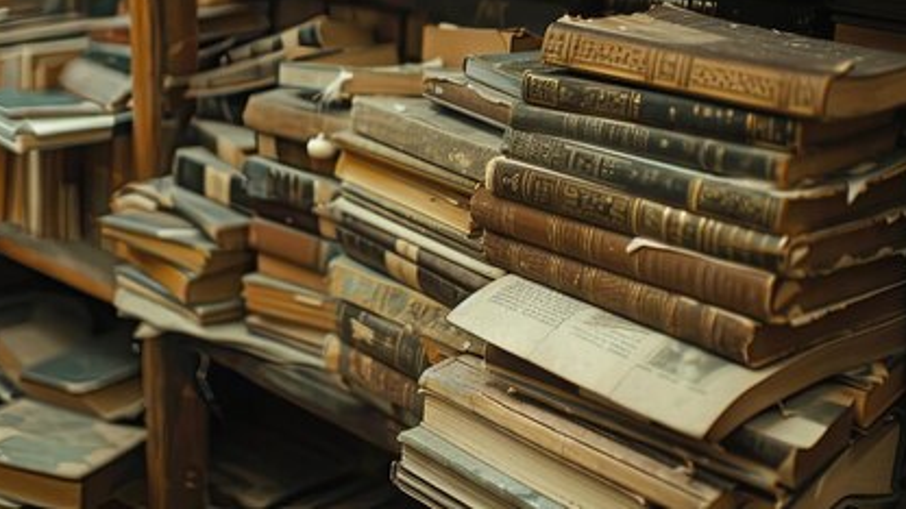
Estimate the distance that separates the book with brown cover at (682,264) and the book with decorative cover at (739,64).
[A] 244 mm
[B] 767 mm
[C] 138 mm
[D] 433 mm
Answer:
C
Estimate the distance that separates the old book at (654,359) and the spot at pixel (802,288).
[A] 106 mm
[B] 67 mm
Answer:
A
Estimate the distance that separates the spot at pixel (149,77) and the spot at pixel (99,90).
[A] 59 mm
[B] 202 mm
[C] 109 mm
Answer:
C
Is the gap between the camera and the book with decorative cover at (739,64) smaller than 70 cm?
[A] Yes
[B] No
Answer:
B
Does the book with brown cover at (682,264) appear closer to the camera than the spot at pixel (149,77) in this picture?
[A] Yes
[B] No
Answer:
A
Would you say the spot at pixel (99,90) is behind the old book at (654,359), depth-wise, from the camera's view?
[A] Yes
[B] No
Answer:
A
